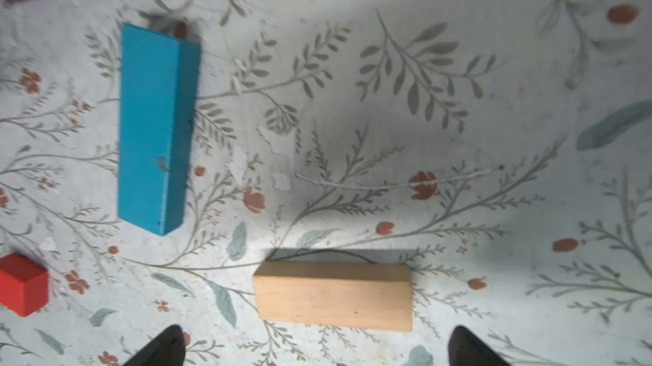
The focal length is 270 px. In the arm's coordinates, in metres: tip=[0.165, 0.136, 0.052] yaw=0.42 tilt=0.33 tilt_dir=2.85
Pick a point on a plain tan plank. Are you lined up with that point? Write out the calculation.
Plain tan plank: at (358, 295)
Spot straight below the gripper: (331, 288)
Error right in the picture: about 0.014 m
Error up in the picture: about -0.002 m
Picture right, in the arm's axes = (cos(yaw), sin(yaw)) = (cos(0.42), sin(0.42)) = (0.913, 0.408)
Picture up, in the arm's axes = (-sin(yaw), cos(yaw)) = (-0.408, 0.913)
Move = error right * picture right + error up * picture up = 0.014 * (0.913, 0.408) + (-0.002) * (-0.408, 0.913) = (0.014, 0.004) m
Target = tip + move = (0.165, 0.136) + (0.014, 0.004) = (0.179, 0.140) m
Distance to move = sqrt(0.014^2 + 0.004^2) = 0.015 m
Lined up (within 0.02 m)? 0.015 < 0.02, so yes
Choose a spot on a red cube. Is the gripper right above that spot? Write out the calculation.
Red cube: at (18, 279)
Spot straight below the gripper: (331, 288)
Error right in the picture: about -0.211 m
Error up in the picture: about -0.027 m, after correcting for the viewing angle (in raw pixels, the point is above the landing spot)
Picture right, in the arm's axes = (cos(yaw), sin(yaw)) = (cos(0.42), sin(0.42)) = (0.913, 0.408)
Picture up, in the arm's axes = (-sin(yaw), cos(yaw)) = (-0.408, 0.913)
Move = error right * picture right + error up * picture up = -0.211 * (0.913, 0.408) + (-0.027) * (-0.408, 0.913) = (-0.182, -0.111) m
Target = tip + move = (0.165, 0.136) + (-0.182, -0.111) = (-0.017, 0.025) m
Distance to move = sqrt((-0.182)^2 + (-0.111)^2) = 0.213 m
Lined up (within 0.02 m)? 0.213 >= 0.02, so no
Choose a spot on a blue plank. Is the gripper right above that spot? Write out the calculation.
Blue plank: at (160, 60)
Spot straight below the gripper: (331, 288)
Error right in the picture: about -0.074 m
Error up in the picture: about 0.094 m
Picture right, in the arm's axes = (cos(yaw), sin(yaw)) = (cos(0.42), sin(0.42)) = (0.913, 0.408)
Picture up, in the arm's axes = (-sin(yaw), cos(yaw)) = (-0.408, 0.913)
Move = error right * picture right + error up * picture up = -0.074 * (0.913, 0.408) + 0.094 * (-0.408, 0.913) = (-0.106, 0.056) m
Target = tip + move = (0.165, 0.136) + (-0.106, 0.056) = (0.059, 0.192) m
Distance to move = sqrt((-0.106)^2 + 0.056^2) = 0.120 m
Lined up (within 0.02 m)? 0.120 >= 0.02, so no
